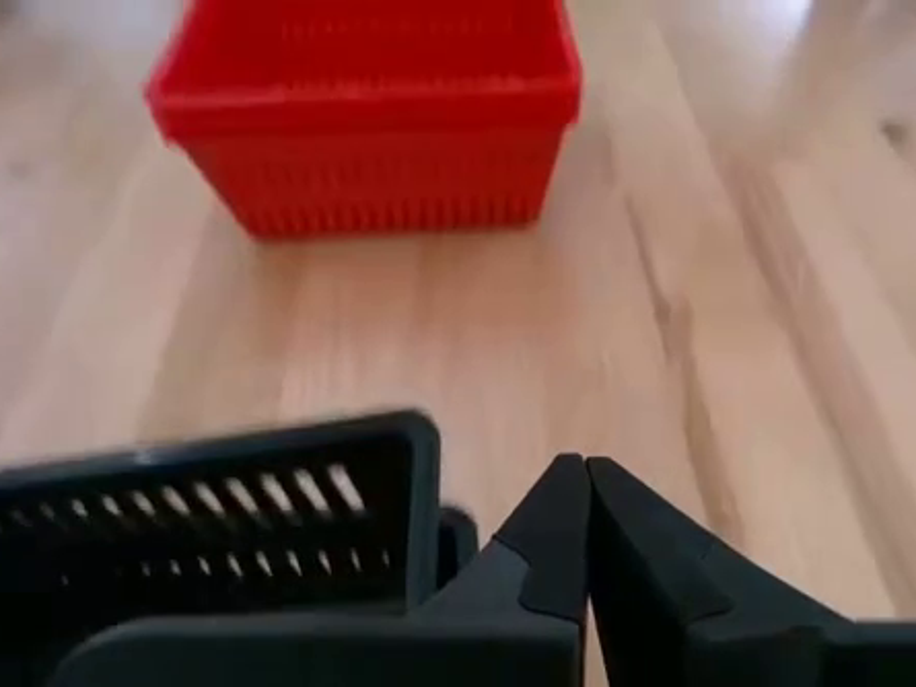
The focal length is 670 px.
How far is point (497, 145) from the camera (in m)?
0.250
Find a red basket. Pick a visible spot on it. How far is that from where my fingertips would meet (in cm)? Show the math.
Where the fingertips would meet: at (580, 493), depth ≈ 11.0 cm
Red basket: at (363, 114), depth ≈ 23.5 cm
Ahead = object depth − fingertip depth = 23.5 − 11.0 = 12.5 cm
Right of the fingertips ≈ -6.5 cm
Down from the fingertips ≈ -11.2 cm
Total distance = √(ahead² + right² + down²) = √(12.5² + (-6.5)² + (-11.2)²) = 18.0 cm
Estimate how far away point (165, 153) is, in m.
0.328
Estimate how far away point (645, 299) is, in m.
0.264
